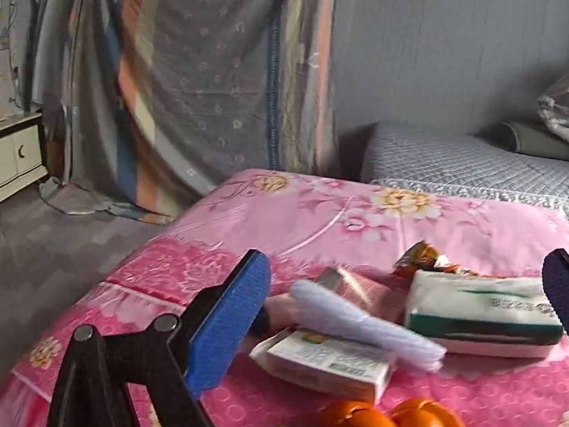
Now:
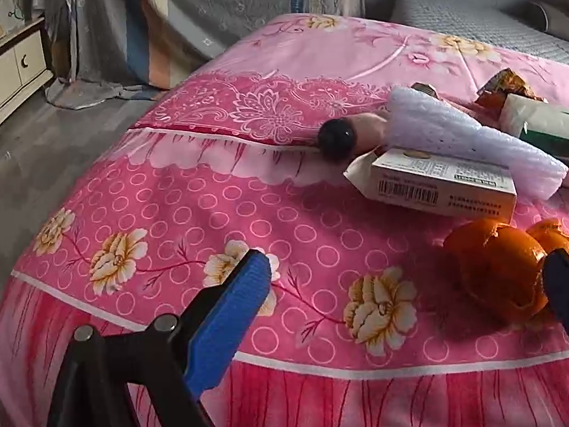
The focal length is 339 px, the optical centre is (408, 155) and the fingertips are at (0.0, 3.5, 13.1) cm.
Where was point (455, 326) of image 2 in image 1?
out of view
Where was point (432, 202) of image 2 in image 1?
[314, 383]
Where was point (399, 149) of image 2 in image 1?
[302, 332]
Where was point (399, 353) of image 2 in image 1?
out of view
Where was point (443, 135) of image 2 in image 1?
[333, 326]
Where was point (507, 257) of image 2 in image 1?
out of view
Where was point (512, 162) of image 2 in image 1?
[392, 348]
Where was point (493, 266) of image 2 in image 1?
out of view
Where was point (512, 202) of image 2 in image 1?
[377, 387]
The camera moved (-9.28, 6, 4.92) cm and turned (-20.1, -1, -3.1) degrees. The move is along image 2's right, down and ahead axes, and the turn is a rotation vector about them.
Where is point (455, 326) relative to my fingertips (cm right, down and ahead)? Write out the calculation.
Same point in image 1: out of view, so can't triangulate
Depth by eye ≈ 16.7 cm
Right of the camera ≈ 2.6 cm
Down from the camera ≈ 9.3 cm
From the fingertips = (right, down, depth) − fingertips = (2.6, 9.3, 16.7) − (0.0, 3.5, 13.1) = (2.6, 5.8, 3.6) cm
Between the fingers? no
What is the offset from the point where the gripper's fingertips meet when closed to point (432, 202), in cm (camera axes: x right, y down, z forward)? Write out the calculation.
Same point in image 1: (314, 383)
Lens distortion: too large to triangulate
Depth by eye ≈ 21.3 cm
Right of the camera = (x − centre x) × depth ÷ focal length = (432 − 408) × 21.3 ÷ 339 = 1.5 cm
Down from the camera = (y − centre y) × depth ÷ focal length = (202 − 155) × 21.3 ÷ 339 = 3.0 cm
From the fingertips = (right, down, depth) − fingertips = (1.5, 3.0, 21.3) − (0.0, 3.5, 13.1) = (1.5, -0.5, 8.2) cm
Between the fingers? no
